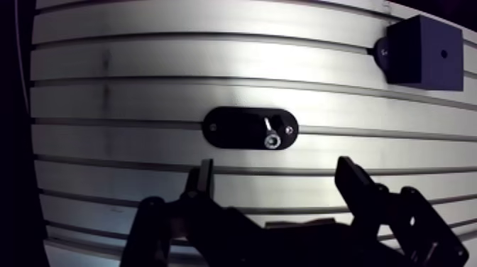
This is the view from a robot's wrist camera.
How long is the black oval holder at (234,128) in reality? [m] 0.106 metres
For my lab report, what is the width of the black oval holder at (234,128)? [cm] 4.5 centimetres
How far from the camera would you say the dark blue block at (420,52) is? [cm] 22.0 centimetres
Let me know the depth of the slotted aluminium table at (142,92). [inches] 11.6 inches
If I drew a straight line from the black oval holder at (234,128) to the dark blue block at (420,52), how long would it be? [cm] 21.7 centimetres
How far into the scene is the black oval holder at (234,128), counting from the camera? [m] 0.284 metres
